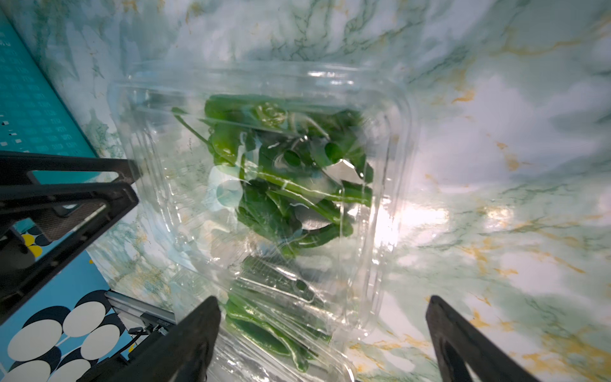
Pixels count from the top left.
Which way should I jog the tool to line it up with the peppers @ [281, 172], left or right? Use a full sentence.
To grasp the peppers @ [281, 172], the jaws have to slide left.
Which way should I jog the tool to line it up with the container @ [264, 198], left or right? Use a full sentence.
To grasp the container @ [264, 198], the jaws have to slide left.
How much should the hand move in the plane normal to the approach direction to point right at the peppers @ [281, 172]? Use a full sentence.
In the gripper's frame, pointing the fingers straight at the peppers @ [281, 172] calls for a shift of 2.6 centimeters left and 3.0 centimeters up.
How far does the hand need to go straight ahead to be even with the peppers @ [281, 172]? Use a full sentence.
Along the tool axis, the peppers @ [281, 172] sits beyond the tool tip by 7.6 centimeters.
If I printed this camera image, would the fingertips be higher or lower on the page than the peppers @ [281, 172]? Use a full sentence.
In the camera image, the fingertips appear lower than the peppers @ [281, 172].
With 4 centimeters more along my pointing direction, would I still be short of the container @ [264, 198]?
yep
